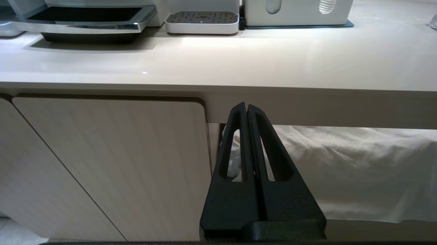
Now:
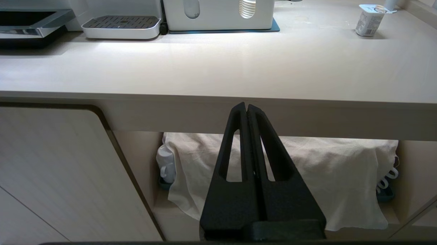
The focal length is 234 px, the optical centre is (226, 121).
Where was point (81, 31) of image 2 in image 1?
[159, 26]
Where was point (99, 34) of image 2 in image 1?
[183, 29]
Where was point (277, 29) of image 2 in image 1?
[351, 24]
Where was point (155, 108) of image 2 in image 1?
[264, 100]
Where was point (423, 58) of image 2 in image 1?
out of view
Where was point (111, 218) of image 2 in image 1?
[174, 212]
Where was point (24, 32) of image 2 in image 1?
[123, 27]
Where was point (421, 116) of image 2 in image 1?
out of view
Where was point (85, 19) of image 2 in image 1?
[164, 14]
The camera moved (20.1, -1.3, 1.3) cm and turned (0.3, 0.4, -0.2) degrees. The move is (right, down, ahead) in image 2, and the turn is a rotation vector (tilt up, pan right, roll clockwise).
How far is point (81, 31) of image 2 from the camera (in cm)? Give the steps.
Same point in image 1: (159, 26)
Lens distortion: small
With the camera's turn undone = (159, 26) rotated by (-0.3, -0.4, 0.2) degrees = (158, 27)
Disparity in x = 158 - 81 = 77 px
Pixels from centre = 158 - 226 = -68 px
Depth = (focal length * move right - pixels from centre * move ahead) / disparity = (234 * 20.1 - (-68) * 1.3) / 77 = (4703.4 - (-88.4)) / 77 = 4791.8 / 77 = 62.2 cm
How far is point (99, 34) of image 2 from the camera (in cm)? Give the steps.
Same point in image 1: (183, 29)
Lens distortion: small
With the camera's turn undone = (183, 29) rotated by (-0.3, -0.4, 0.2) degrees = (182, 30)
Disparity in x = 182 - 99 = 83 px
Pixels from centre = 182 - 226 = -44 px
Depth = (focal length * move right - pixels from centre * move ahead) / disparity = (234 * 20.1 - (-44) * 1.3) / 83 = (4703.4 - (-57.2)) / 83 = 4760.6 / 83 = 57.4 cm
